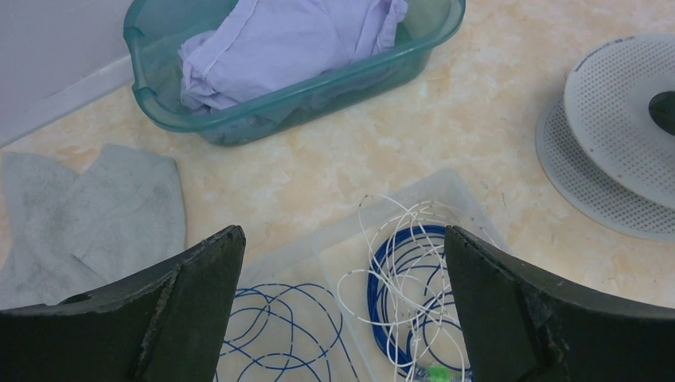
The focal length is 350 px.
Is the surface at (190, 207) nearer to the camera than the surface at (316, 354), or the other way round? The surface at (316, 354)
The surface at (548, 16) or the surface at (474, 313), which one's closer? The surface at (474, 313)
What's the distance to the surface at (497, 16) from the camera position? 46.6 cm
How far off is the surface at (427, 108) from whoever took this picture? 41.0 cm
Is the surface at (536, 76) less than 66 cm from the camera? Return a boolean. True
